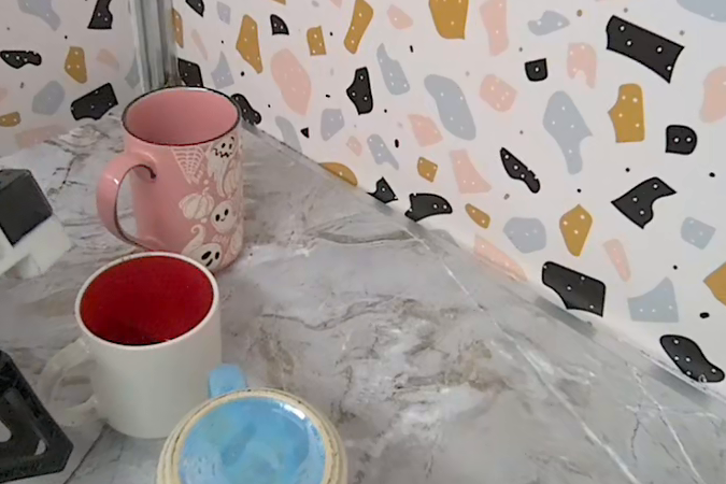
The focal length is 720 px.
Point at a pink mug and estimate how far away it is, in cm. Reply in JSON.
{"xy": [181, 161], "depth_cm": 51.0}
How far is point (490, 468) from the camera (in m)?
0.465
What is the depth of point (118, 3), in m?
0.796
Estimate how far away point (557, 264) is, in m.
0.600
